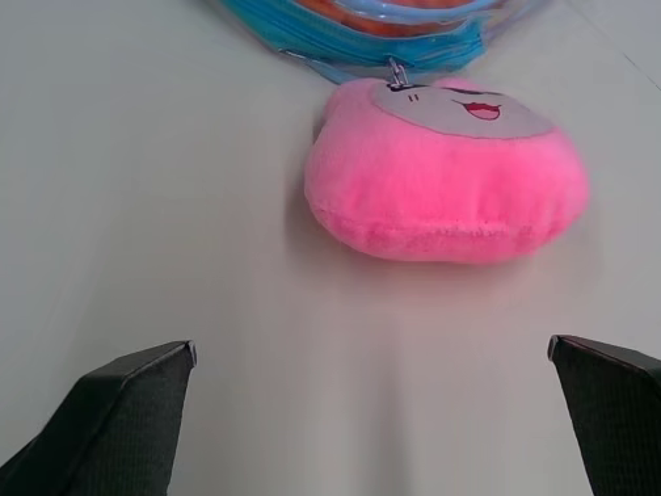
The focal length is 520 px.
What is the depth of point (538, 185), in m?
0.166
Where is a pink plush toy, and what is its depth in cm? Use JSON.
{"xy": [442, 171], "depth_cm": 15.9}
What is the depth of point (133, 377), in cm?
7.5
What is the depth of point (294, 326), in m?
0.191
